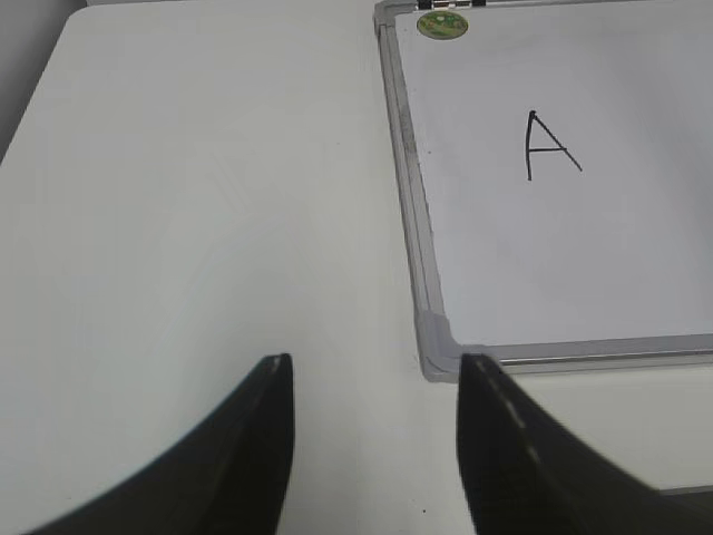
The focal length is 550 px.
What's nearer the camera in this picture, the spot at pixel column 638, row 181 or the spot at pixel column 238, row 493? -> The spot at pixel column 238, row 493.
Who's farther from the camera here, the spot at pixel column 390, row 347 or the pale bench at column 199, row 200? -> The pale bench at column 199, row 200.
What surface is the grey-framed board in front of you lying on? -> A white tabletop
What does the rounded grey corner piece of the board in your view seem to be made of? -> Plastic
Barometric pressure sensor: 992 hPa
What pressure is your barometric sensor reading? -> My barometric sensor is reading 992 hPa.
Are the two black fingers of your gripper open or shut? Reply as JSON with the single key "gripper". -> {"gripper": "open"}
